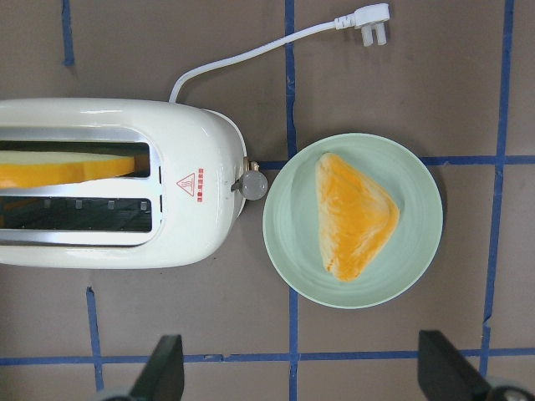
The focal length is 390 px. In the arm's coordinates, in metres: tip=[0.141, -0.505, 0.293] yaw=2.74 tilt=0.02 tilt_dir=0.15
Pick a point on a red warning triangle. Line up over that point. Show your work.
Red warning triangle: pixel (186, 183)
Where the gripper would land: (284, 225)
Gap right in the image ≈ -0.074 m
Gap up in the image ≈ 0.060 m
Image right, in the arm's axes = (cos(yaw), sin(yaw)) = (cos(2.74), sin(2.74)) = (-0.920, 0.391)
Image up, in the arm's axes = (-sin(yaw), cos(yaw)) = (-0.391, -0.920)
Move = gap right * image right + gap up * image up = -0.074 * (-0.920, 0.391) + 0.060 * (-0.391, -0.920) = (0.045, -0.084) m
Target = tip + move = (0.141, -0.505) + (0.045, -0.084) = (0.186, -0.589) m
Distance to move = sqrt(0.045^2 + (-0.084)^2) = 0.095 m
Lined up already (within 0.02 m)? 0.095 >= 0.02, so no
